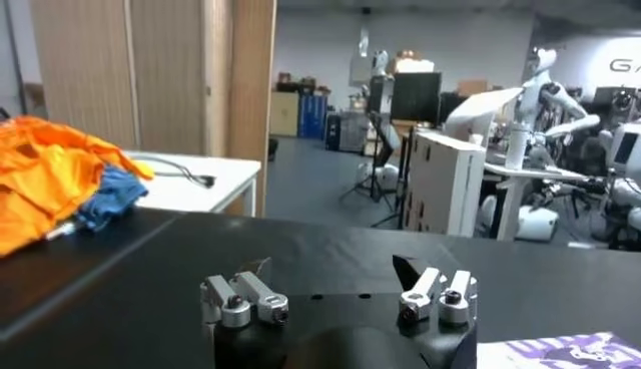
The estimated depth of pixel (290, 251) from the camera is 0.6 m.
Looking at pixel (201, 90) and pixel (580, 228), the camera sits closer to pixel (201, 90).
In camera coordinates, pixel (384, 262) has a depth of 0.5 m.
Pixel (591, 227) lies at roughly 3.1 m from the camera.
Out of pixel (617, 312) and pixel (587, 35), closest to the camera is pixel (617, 312).
From pixel (384, 262) to pixel (580, 228) it is 3.5 m.
